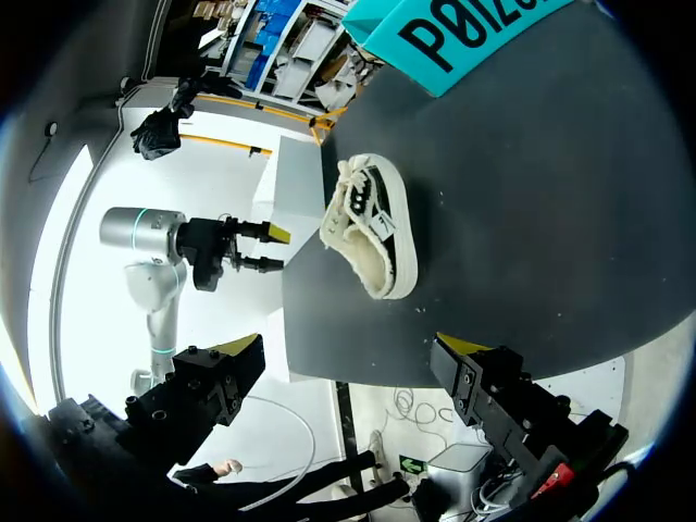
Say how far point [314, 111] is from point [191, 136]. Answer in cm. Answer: 143.7 centimeters.
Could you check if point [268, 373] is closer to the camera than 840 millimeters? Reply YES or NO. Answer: NO.
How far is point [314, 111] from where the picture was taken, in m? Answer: 2.137 meters.
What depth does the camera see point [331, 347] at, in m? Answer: 0.490 meters.
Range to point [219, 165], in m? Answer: 1.620 meters.
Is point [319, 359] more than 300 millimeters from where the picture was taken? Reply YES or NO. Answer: YES.
